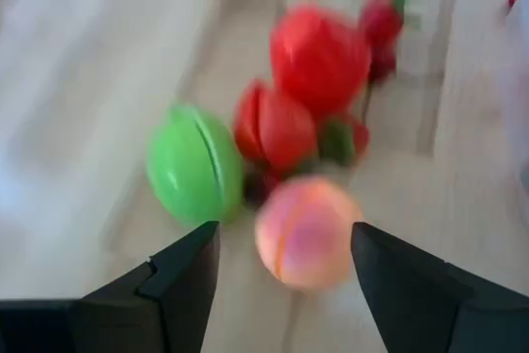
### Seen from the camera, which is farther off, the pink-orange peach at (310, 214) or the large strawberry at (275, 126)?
The large strawberry.

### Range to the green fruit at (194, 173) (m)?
0.157 m.

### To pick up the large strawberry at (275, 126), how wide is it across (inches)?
1.9 in.

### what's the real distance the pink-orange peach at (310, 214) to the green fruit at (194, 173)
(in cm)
6.0 cm.

